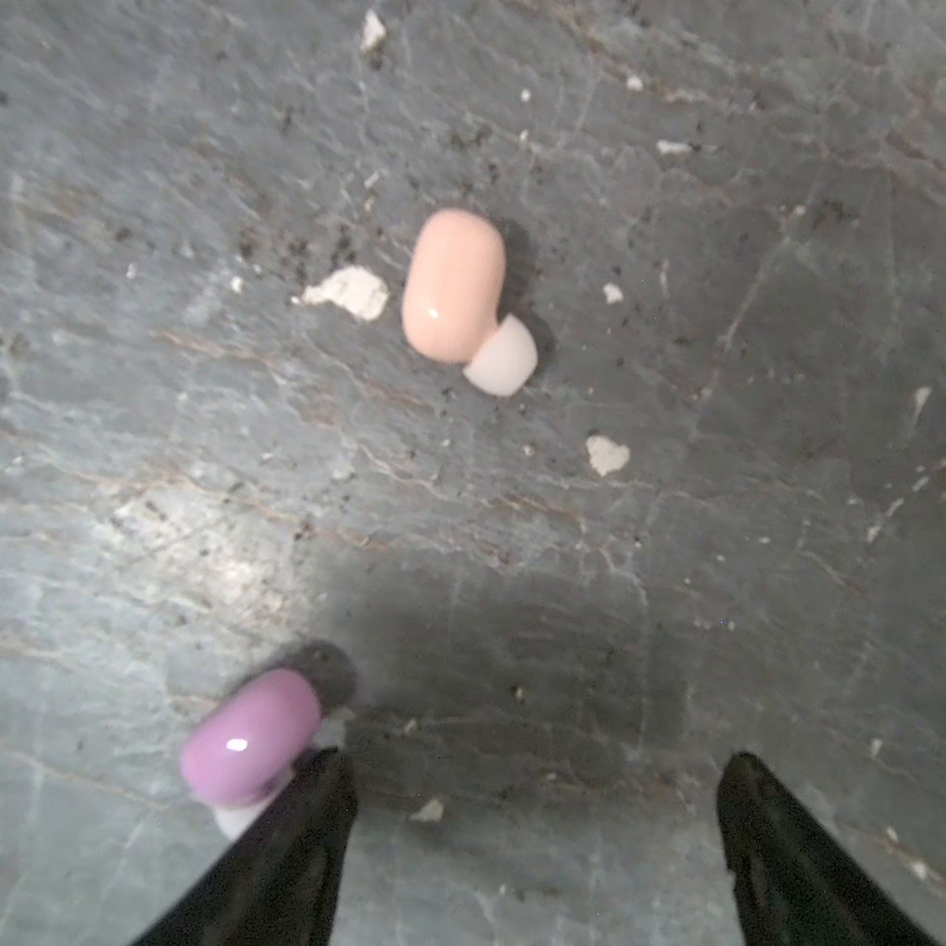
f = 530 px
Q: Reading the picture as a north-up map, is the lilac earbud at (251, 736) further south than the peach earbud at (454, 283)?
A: Yes.
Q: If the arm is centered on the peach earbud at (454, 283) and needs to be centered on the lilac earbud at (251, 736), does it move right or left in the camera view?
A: Left.
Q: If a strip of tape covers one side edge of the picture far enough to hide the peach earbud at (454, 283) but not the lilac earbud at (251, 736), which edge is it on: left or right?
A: Right.
